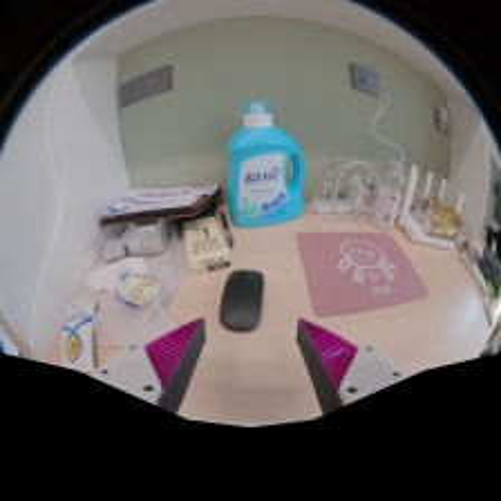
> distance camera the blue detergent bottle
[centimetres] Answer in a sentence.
The picture puts the blue detergent bottle at a depth of 39.4 centimeters.
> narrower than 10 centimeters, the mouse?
yes
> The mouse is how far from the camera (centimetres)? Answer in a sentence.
The estimated depth of the mouse from the camera is 26.6 centimeters.
